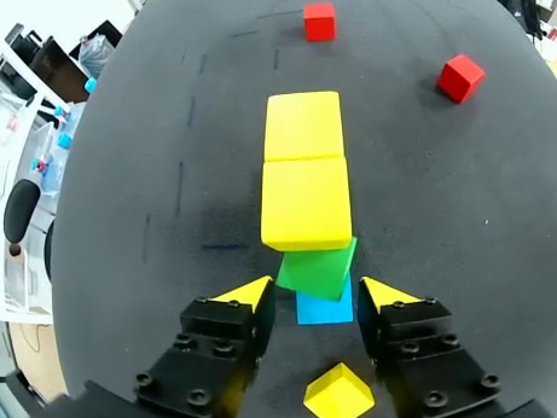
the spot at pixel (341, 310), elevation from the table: 3.1 cm
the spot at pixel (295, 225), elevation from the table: 9.0 cm
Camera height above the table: 17.3 cm
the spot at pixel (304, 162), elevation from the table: 8.9 cm
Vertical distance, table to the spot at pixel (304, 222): 9.0 cm
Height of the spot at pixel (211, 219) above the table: 0.0 cm
